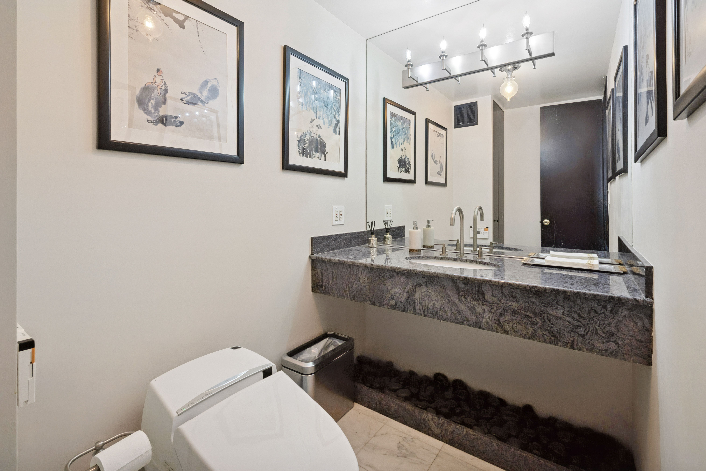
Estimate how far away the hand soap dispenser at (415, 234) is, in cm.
195.5
